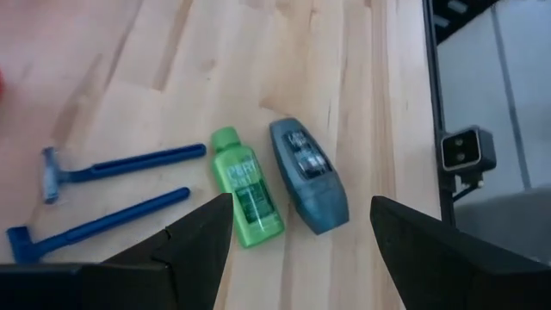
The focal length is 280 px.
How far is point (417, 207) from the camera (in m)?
0.310
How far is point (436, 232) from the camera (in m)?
0.073
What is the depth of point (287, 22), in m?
0.324
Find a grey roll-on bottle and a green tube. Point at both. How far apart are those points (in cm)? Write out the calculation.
Grey roll-on bottle: pixel (308, 173), depth ≈ 23.0 cm
Green tube: pixel (236, 167), depth ≈ 22.4 cm
Offset across the image ≈ 5.9 cm
Depth offset = 23.0 - 22.4 = 0.6 cm
Distance = √(offset across the image² + depth offset²) = √(5.9² + 0.6²) = 5.9 cm
